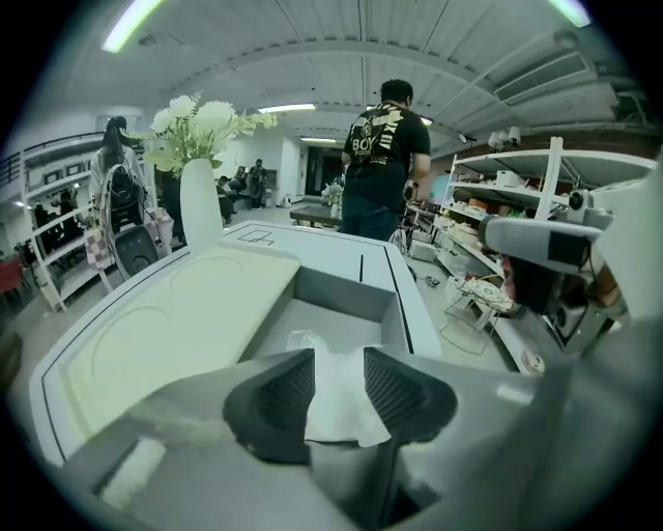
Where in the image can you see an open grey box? (x=347, y=296)
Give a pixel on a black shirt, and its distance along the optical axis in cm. (x=383, y=146), 69 centimeters
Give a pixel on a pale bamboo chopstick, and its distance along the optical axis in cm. can't see any pale bamboo chopstick
